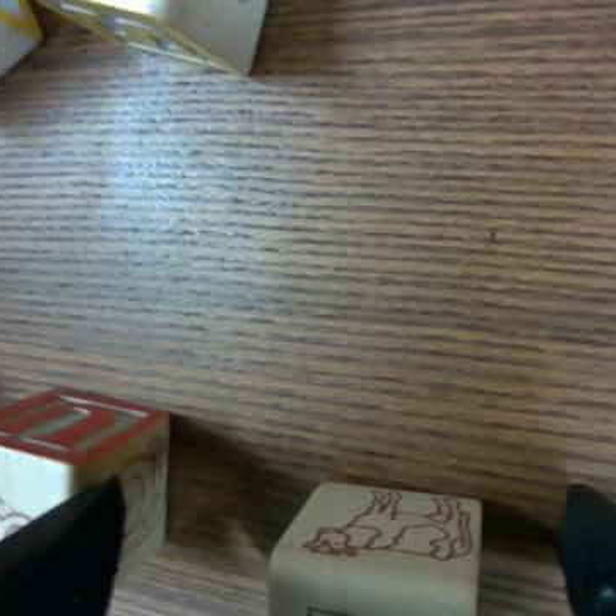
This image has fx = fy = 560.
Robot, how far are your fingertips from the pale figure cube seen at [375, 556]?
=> My estimate: 15 mm.
